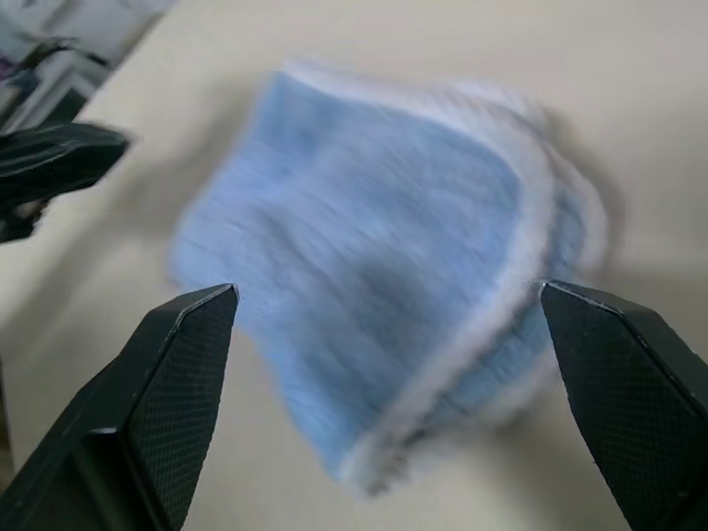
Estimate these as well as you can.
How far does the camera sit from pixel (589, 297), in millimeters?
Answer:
~84 mm
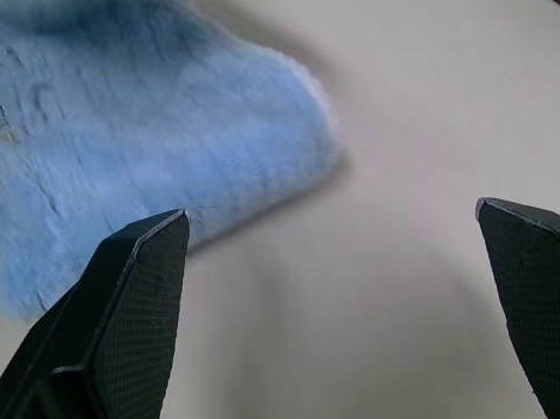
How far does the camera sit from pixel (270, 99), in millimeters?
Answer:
~180 mm
